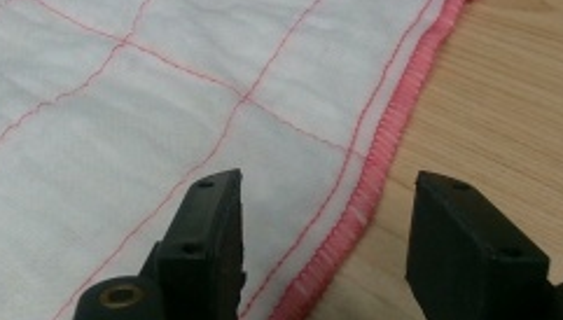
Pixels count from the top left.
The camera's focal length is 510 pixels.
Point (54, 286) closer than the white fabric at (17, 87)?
yes
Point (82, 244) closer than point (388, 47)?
yes
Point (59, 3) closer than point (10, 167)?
no
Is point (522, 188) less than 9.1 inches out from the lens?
yes
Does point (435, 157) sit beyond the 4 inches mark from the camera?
yes
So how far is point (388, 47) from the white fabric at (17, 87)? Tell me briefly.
~4.7 inches
